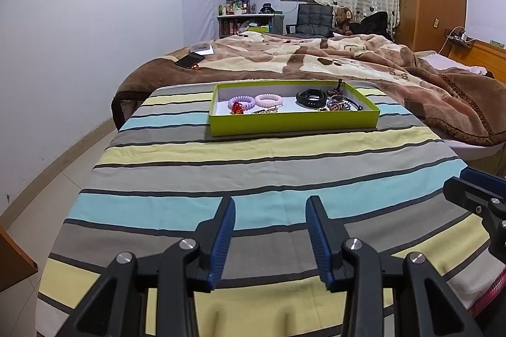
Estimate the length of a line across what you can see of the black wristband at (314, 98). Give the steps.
Physical size: about 5.8 cm
Opposite edges: (296, 95), (326, 100)
Size in the image = sqrt((326 - 296)^2 + (100 - 95)^2) = 30 px
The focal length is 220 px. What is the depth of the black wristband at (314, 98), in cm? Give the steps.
Distance = focal length * physical size / size in the image = 220 * 5.8 / 30 = 42.5 cm
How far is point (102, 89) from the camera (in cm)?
117.5
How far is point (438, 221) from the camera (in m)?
0.177
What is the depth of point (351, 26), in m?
2.082
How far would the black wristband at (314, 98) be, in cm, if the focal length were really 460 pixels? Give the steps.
Distance = focal length * physical size / size in the image = 460 * 5.8 / 30 = 88.9 cm
